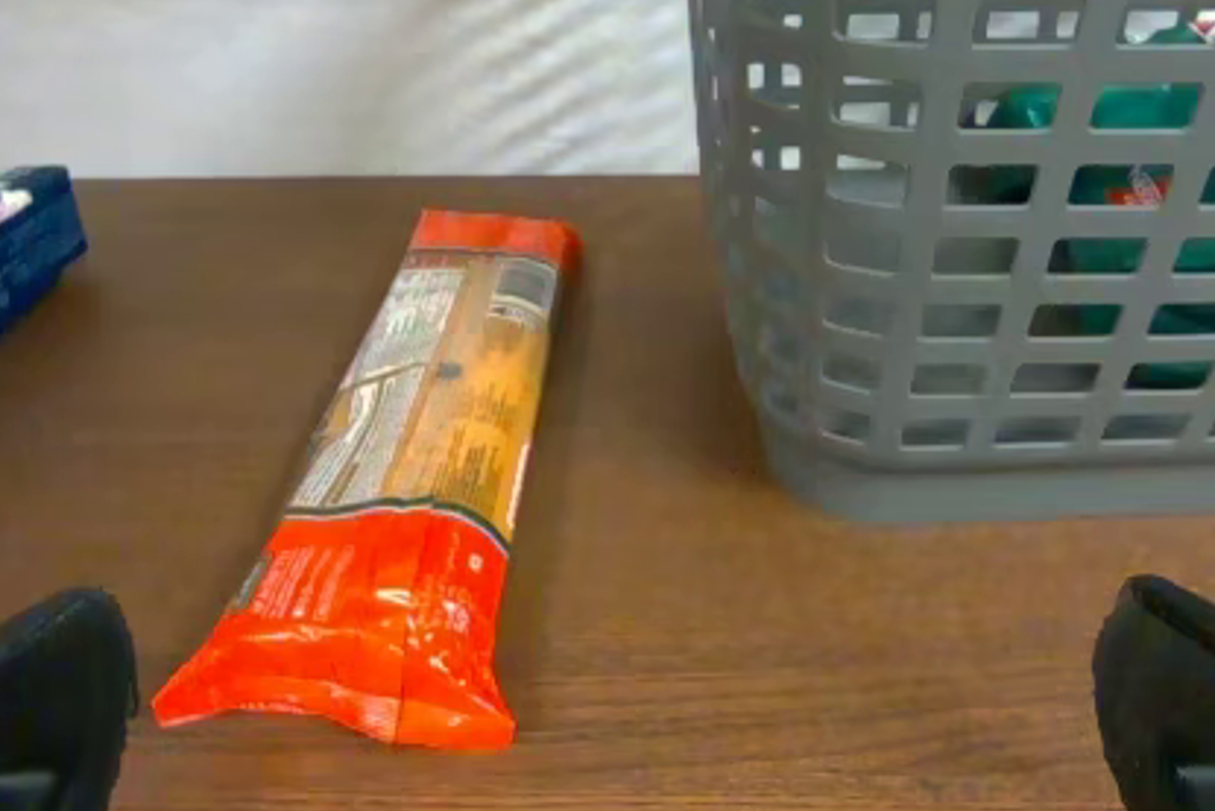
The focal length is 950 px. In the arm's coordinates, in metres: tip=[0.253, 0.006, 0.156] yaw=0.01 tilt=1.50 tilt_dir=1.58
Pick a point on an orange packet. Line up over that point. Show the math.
Orange packet: at (358, 625)
Going straight down, the gripper lands: below the image
Offset right in the image ≈ -0.077 m
Offset up in the image ≈ 0.118 m
Image right, in the arm's axes = (cos(yaw), sin(yaw)) = (cos(0.01), sin(0.01)) = (1.000, 0.010)
Image up, in the arm's axes = (-sin(yaw), cos(yaw)) = (-0.010, 1.000)
Move = offset right × image right + offset up × image up = -0.077 × (1.000, 0.010) + 0.118 × (-0.010, 1.000) = (-0.078, 0.117) m
Goal = tip + move = (0.253, 0.006) + (-0.078, 0.117) = (0.175, 0.123) m
Length of the move = √((-0.078)² + 0.117²) = 0.141 m
Lined up before moving (within 0.02 m)? 0.141 ≥ 0.02, so no
